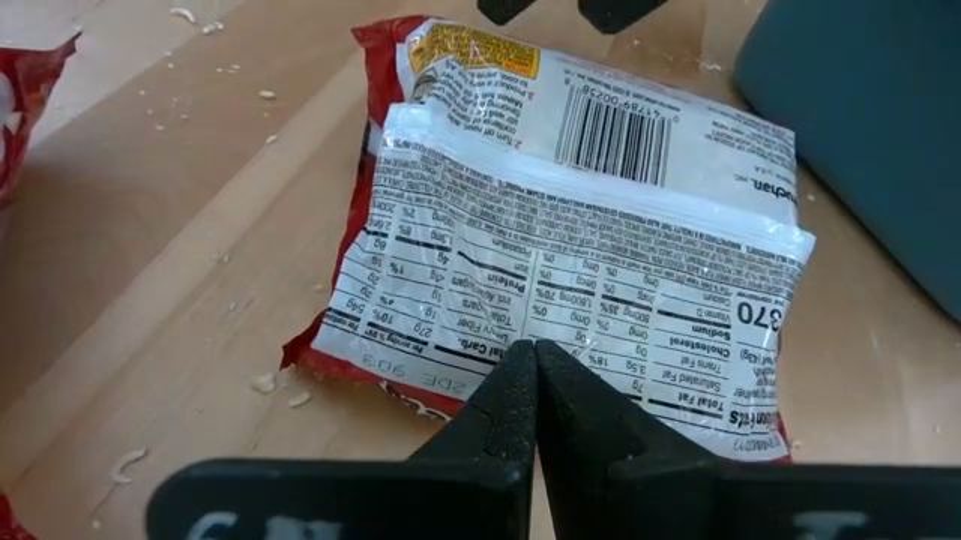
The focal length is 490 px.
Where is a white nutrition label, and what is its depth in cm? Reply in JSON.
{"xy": [488, 263], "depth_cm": 11.3}
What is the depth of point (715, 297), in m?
0.119
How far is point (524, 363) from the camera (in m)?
0.091
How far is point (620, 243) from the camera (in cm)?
11.8
